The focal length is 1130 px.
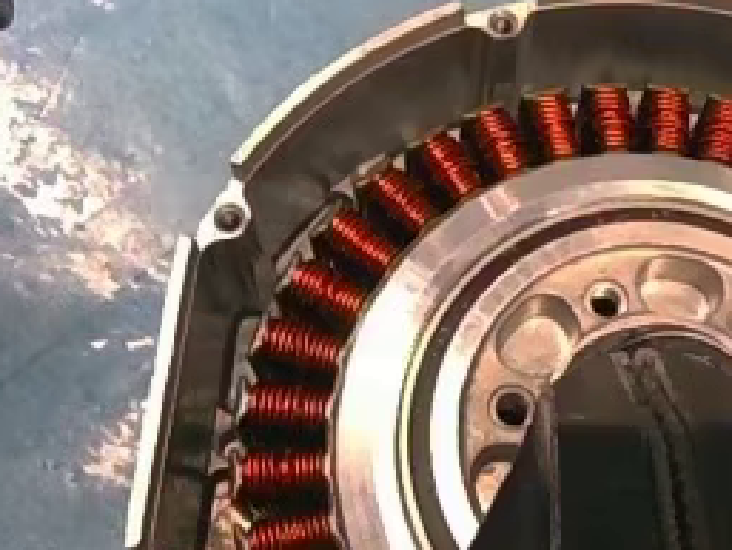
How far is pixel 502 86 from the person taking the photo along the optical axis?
12.1cm

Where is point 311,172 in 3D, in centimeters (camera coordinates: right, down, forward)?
(-0.5, -1.0, 11.6)

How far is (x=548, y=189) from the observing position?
0.373ft

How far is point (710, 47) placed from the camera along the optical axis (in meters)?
0.12

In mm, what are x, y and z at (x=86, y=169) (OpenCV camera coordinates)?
(-35, -13, 147)

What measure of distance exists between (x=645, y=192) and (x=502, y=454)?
3.1cm

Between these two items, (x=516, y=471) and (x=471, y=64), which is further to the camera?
(x=471, y=64)

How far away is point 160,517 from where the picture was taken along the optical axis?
99mm

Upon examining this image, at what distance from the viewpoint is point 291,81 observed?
0.15 metres

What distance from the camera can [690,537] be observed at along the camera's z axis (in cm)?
6.5

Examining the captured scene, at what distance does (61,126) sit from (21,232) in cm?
1.5

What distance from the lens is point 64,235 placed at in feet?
0.47

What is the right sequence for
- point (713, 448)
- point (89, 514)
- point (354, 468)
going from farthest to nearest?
1. point (89, 514)
2. point (354, 468)
3. point (713, 448)

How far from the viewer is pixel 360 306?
111 mm

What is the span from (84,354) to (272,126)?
0.04 meters

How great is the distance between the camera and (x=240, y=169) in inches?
4.29

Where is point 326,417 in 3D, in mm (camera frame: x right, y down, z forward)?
(-3, 14, 107)

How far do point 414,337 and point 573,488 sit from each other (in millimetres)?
40

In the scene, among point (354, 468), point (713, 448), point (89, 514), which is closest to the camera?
point (713, 448)

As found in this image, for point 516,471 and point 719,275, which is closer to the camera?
point 516,471

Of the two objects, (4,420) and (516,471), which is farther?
(4,420)

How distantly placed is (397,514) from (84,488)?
0.152 feet

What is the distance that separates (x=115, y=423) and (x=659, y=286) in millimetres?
66
